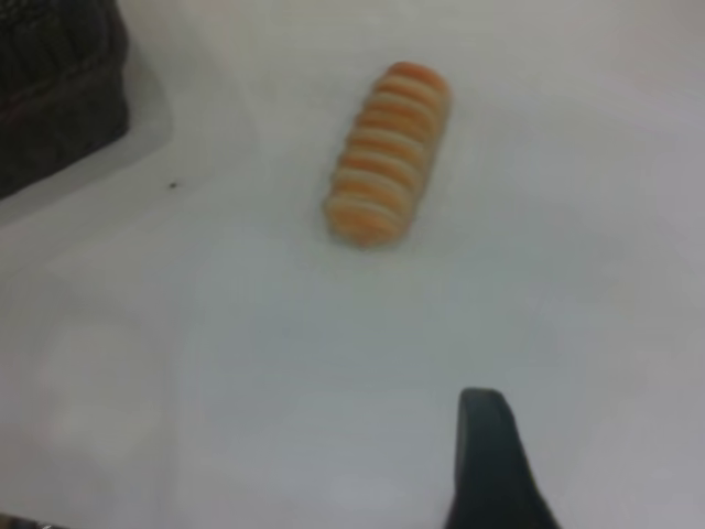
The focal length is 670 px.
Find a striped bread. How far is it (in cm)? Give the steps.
Location: (380, 176)
Edges: (355, 243), (423, 66)
Apparent size = √((423 − 355)² + (243 − 66)²) = 190 px
Actual size ≈ 13.9 cm
Distance from the camera = focal length × actual size ÷ apparent size = 670 × 13.9 ÷ 190 = 49.0 cm
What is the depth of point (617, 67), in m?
0.527
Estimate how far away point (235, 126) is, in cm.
52.2
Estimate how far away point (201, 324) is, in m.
0.463
